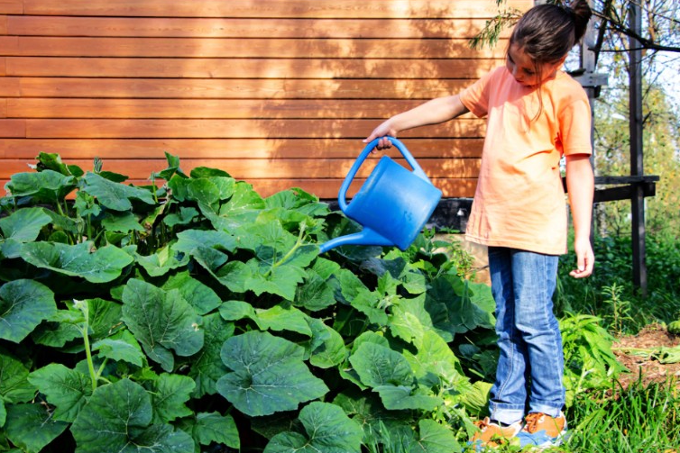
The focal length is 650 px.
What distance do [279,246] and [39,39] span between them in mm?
3526

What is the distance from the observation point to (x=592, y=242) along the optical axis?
18.9ft

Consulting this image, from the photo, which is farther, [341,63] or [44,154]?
[341,63]

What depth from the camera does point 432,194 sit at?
6.74 ft

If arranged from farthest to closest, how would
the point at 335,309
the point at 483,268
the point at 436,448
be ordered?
the point at 483,268 → the point at 335,309 → the point at 436,448

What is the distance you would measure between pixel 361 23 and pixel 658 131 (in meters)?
10.0

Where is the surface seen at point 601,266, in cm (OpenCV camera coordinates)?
(246, 37, 612)

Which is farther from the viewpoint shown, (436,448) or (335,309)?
(335,309)

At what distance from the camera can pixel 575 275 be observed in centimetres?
177

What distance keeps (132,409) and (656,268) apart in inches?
218

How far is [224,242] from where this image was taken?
2.08 meters

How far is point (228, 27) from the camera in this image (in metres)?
4.79

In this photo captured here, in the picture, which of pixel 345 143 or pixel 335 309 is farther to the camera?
pixel 345 143

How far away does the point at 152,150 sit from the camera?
15.6 ft

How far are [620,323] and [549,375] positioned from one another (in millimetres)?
1384

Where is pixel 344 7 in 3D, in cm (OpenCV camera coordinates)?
(4, -163, 484)

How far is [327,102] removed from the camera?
15.9 ft

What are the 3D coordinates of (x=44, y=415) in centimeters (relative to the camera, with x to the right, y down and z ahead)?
(-74, 48, 162)

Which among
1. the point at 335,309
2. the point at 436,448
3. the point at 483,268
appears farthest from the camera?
the point at 483,268

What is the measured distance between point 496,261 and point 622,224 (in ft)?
28.4

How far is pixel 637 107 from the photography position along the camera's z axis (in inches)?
209

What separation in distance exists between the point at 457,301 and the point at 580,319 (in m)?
0.47

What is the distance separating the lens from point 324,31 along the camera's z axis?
4.83 meters
